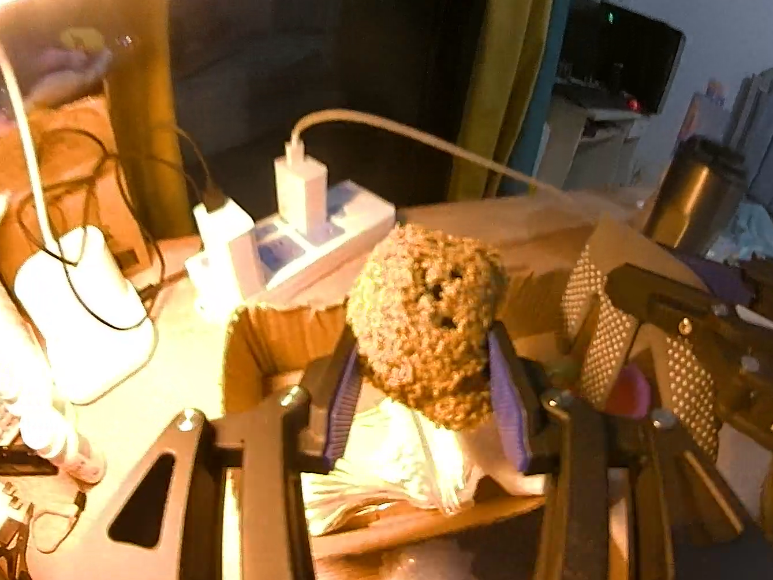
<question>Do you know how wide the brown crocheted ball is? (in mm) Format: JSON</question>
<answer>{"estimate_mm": 45}</answer>
